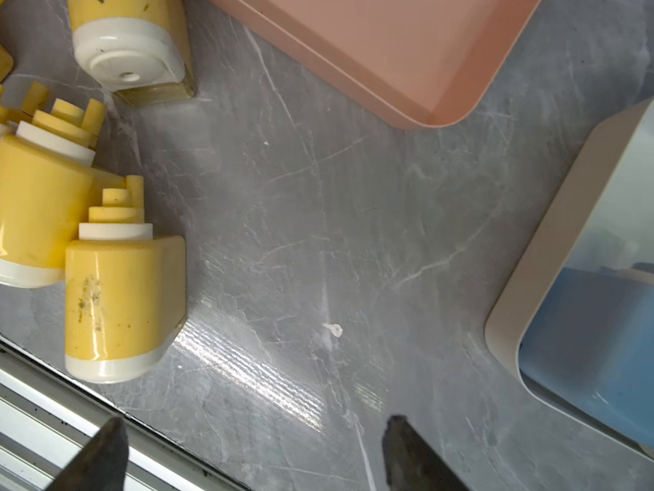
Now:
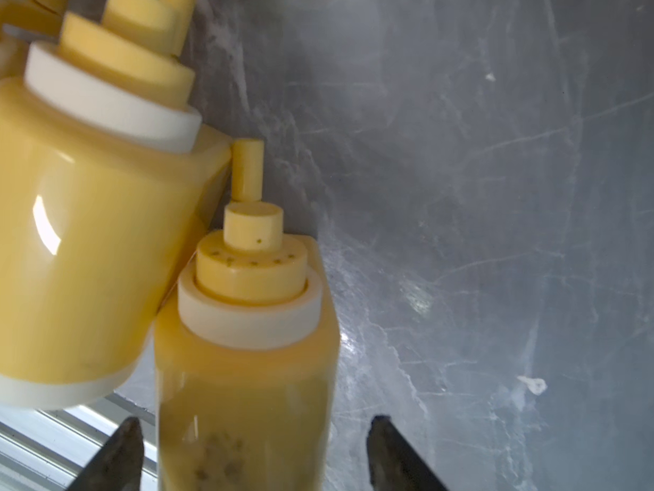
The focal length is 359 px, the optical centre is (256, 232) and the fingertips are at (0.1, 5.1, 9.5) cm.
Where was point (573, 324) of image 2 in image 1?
[345, 283]
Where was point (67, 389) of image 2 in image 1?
[20, 269]
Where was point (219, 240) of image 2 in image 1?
[101, 203]
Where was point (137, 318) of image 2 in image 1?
[60, 244]
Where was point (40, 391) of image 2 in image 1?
[7, 267]
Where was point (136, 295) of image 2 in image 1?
[60, 232]
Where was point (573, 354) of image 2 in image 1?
[351, 304]
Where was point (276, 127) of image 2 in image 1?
[156, 174]
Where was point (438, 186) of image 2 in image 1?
[250, 202]
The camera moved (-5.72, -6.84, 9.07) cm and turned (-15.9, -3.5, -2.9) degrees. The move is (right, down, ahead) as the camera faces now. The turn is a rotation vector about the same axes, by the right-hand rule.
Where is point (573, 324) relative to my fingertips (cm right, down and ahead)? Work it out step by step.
In image 1: (345, 283)
Lens distortion: small
Without the rotation = (345, 283) rotated by (15.9, 3.5, 2.9) degrees = (368, 188)
Shift in x = 368 - 573 = -205 px
Pixels from centre = 368 - 256 = 112 px
Depth = (focal length · move right - pixels from centre · move ahead) / shift = (359 · (-5.72) - 112 · 9.07) / (-205) = (-2053.48 - 1015.84) / (-205) = -3069.32 / (-205) = 15.0 cm
Right of the camera ≈ 13.3 cm
Down from the camera ≈ 3.6 cm
From the fingertips = (right, down, depth) - fingertips = (13.3, 3.6, 15.0) - (0.1, 5.1, 9.5) = (13.2, -1.5, 5.5) cm
Between the fingers? no
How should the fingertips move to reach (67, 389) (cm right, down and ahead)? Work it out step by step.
In image 1: (20, 269)
Lens distortion: small
Without the rotation = (20, 269) rotated by (15.9, 3.5, 2.9) degrees = (48, 158)
Shift in y = 158 - 389 = -231 px
Pixels from centre = 158 - 232 = -74 px
Depth = (focal length · move down - pixels from centre · move ahead) / shift = (359 · (-6.84) - (-74) · 9.07) / (-231) = (-2455.56 - (-671.18)) / (-231) = -1784.38 / (-231) = 7.7 cm
Right of the camera ≈ -4.1 cm
Down from the camera ≈ 3.2 cm
From the fingertips = (right, down, depth) - fingertips = (-4.1, 3.2, 7.7) - (0.1, 5.1, 9.5) = (-4.2, -1.9, -1.8) cm
Between the fingers? no
